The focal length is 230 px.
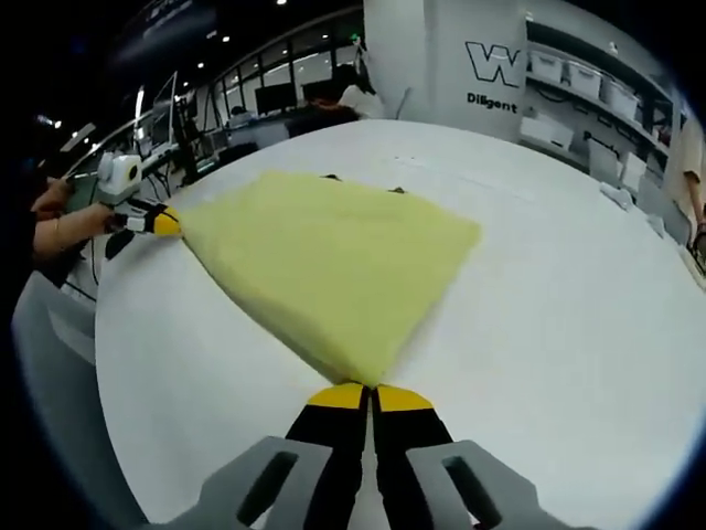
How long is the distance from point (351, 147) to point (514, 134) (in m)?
2.248

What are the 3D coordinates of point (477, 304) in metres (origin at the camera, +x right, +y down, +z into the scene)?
(0.084, 0.021, 0.162)

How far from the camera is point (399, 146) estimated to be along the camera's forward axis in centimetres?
49.4

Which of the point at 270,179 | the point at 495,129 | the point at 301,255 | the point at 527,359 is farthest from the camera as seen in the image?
the point at 495,129

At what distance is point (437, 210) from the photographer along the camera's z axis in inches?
9.59

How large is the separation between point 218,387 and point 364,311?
0.114 m

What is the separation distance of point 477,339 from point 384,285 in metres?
0.076

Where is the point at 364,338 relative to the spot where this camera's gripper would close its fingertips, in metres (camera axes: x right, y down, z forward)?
(-0.012, -0.018, 0.009)

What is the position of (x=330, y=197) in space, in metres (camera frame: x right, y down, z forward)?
(-0.044, -0.098, 0.274)

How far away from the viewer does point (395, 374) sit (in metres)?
0.129

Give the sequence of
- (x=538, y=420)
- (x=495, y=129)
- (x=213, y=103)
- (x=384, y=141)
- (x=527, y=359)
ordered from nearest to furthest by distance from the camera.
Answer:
1. (x=538, y=420)
2. (x=527, y=359)
3. (x=384, y=141)
4. (x=495, y=129)
5. (x=213, y=103)

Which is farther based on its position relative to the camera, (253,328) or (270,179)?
(270,179)

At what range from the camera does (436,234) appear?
211mm

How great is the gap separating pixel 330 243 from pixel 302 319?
0.081m

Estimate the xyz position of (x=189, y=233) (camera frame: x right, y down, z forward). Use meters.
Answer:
(-0.244, -0.059, 0.250)

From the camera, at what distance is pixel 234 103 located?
12.051ft

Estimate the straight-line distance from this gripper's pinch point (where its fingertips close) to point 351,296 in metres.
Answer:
0.057

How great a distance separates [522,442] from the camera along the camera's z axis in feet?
0.282

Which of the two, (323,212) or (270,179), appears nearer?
(323,212)

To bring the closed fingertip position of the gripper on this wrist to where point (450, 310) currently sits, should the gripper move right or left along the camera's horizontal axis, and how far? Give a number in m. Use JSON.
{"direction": "right", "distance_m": 0.050}

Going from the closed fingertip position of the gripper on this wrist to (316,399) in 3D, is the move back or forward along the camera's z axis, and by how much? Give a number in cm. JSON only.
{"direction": "back", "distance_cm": 4.0}

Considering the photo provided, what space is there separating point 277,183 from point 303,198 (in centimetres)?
9.0

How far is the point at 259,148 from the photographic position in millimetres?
2013

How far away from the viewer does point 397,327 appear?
0.143m

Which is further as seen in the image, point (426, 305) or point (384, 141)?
point (384, 141)

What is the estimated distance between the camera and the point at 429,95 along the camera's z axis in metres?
1.841

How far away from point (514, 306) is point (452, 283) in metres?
0.055
